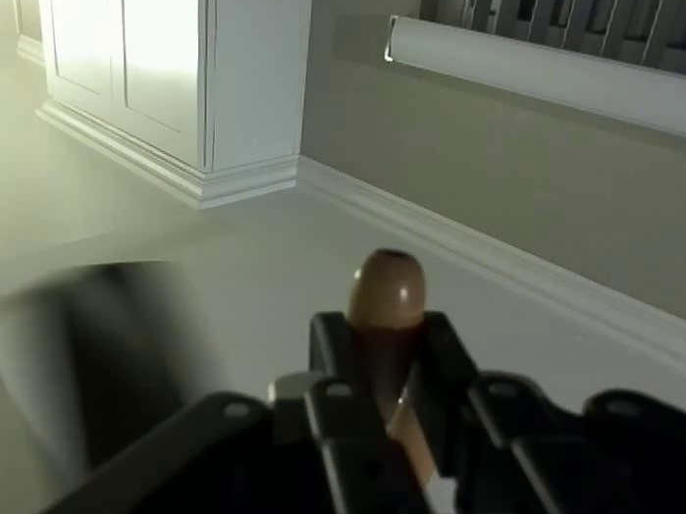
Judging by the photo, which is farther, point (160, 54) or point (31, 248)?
point (160, 54)

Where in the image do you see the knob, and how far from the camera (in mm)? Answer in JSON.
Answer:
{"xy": [389, 289], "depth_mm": 160}

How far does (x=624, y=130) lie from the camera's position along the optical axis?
1.47 metres

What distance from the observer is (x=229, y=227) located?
1.74 m

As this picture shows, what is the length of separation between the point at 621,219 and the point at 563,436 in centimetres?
148.7

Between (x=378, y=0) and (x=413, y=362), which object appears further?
(x=378, y=0)

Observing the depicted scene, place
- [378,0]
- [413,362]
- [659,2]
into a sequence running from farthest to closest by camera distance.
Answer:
1. [378,0]
2. [659,2]
3. [413,362]

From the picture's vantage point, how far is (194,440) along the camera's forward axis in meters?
0.11

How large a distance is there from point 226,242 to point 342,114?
1.669 feet

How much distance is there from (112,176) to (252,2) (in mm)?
599

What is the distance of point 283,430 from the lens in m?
0.12

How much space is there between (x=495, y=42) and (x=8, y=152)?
1.36 meters

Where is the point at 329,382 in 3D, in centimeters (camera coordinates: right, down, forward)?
(-0.3, 2.3, 13.1)

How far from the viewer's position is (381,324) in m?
0.16

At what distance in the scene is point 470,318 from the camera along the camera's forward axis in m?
1.48

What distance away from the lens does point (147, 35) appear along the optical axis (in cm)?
185.6

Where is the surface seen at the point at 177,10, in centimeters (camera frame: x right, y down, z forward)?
(-40.5, -59.8, 174.7)

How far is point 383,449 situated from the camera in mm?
104
